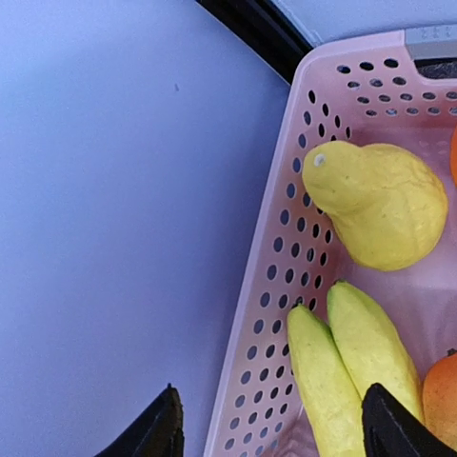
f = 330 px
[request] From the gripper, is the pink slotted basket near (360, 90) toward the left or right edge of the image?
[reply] right
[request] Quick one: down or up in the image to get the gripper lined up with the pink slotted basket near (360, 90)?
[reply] up
